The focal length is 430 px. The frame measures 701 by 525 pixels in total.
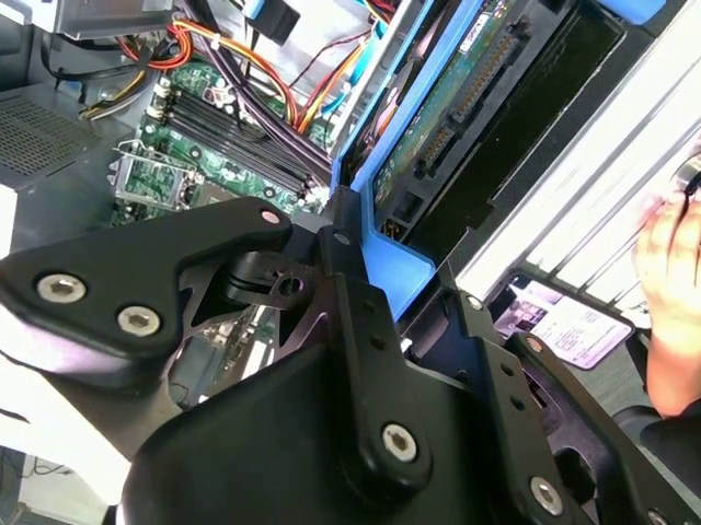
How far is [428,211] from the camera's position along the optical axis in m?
0.129

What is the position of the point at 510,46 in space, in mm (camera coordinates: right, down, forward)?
(40, -53, 106)

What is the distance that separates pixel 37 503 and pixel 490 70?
288.9cm

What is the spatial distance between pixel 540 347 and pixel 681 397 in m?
0.602

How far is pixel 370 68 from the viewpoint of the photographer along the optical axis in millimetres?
227

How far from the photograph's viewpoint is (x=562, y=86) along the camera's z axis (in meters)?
0.107

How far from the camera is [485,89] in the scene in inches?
4.41

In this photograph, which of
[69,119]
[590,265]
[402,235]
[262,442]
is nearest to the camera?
[262,442]

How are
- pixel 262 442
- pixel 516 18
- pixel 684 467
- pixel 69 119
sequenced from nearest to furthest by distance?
pixel 262 442 < pixel 516 18 < pixel 69 119 < pixel 684 467

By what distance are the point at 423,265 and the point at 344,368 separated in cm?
6.0

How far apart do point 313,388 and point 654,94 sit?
41.7 cm

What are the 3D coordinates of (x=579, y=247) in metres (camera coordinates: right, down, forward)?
(0.232, -0.012, 0.434)

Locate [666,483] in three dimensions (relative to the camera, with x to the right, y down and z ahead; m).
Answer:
(0.064, 0.045, 0.086)

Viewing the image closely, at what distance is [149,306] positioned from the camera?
2.70 inches

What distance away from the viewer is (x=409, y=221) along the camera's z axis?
0.132 m

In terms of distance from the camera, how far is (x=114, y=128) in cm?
38.0

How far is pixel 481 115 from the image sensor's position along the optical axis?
115mm

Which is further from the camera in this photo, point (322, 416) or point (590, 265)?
point (590, 265)

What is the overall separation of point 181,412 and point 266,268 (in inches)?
1.73

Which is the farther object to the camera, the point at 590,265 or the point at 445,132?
the point at 590,265

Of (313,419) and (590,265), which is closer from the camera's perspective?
(313,419)

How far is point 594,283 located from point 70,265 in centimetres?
49.0

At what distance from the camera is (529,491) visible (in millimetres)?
67
